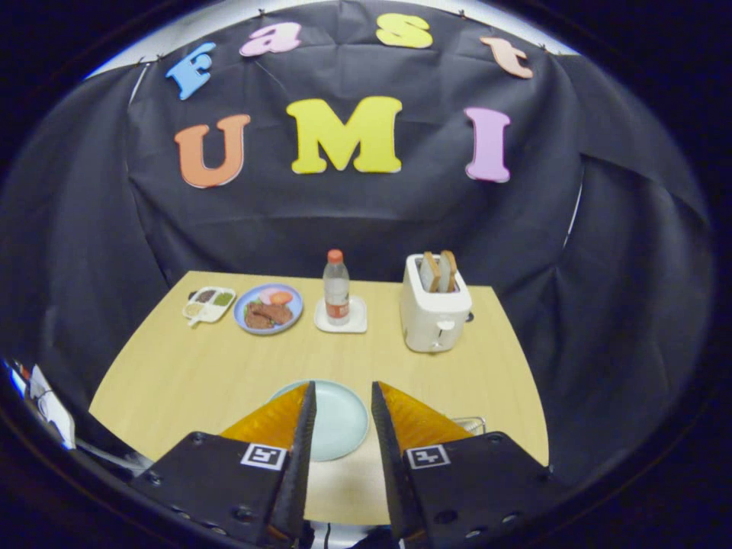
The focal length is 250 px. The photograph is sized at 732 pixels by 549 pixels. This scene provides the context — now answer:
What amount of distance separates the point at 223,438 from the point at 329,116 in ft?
2.693

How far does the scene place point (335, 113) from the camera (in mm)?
583

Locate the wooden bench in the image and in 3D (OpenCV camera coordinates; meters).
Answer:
(197, 366), at (-0.416, 0.262, 0.463)

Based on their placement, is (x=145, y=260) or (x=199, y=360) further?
(x=145, y=260)

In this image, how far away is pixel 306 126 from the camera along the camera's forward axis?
2.001 ft

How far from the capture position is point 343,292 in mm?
561

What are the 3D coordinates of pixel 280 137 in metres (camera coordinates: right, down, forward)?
(-0.257, -0.500, 0.626)

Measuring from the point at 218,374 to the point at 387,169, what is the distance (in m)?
0.800

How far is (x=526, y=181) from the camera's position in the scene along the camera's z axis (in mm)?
662

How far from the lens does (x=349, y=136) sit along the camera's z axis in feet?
2.081

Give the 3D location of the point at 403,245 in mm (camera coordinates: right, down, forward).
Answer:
(131, -117, 842)

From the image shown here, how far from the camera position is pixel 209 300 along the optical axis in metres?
0.655

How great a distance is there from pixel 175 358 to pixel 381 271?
757mm

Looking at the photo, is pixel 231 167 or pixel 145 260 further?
pixel 145 260

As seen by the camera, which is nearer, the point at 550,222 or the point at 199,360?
the point at 199,360

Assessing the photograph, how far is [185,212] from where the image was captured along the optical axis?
753mm

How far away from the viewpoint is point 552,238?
2.473 feet

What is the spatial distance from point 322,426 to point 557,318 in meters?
0.942
